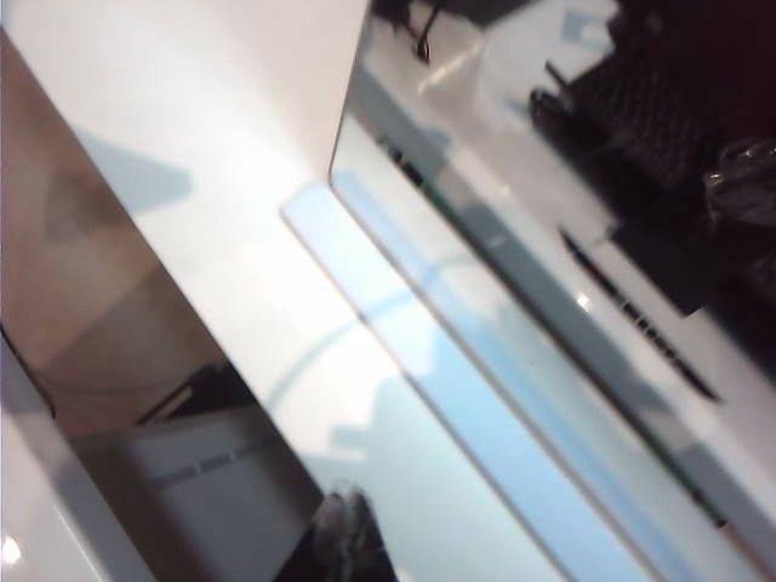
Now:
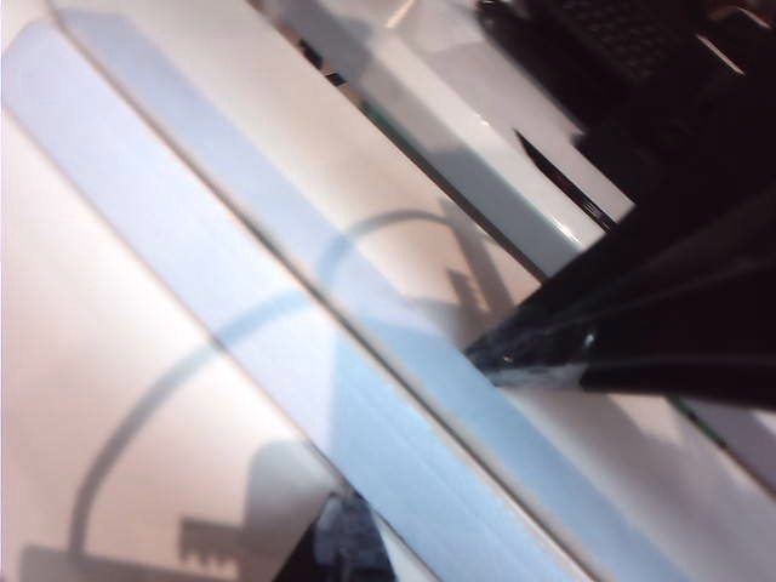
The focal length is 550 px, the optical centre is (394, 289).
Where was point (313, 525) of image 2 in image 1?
on the gripper
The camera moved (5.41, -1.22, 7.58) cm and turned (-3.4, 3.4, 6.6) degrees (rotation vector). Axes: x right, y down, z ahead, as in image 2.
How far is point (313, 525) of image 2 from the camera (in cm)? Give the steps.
Match in image 1: it moves with the camera, so can't triangulate
Estimated depth ≈ 8.7 cm
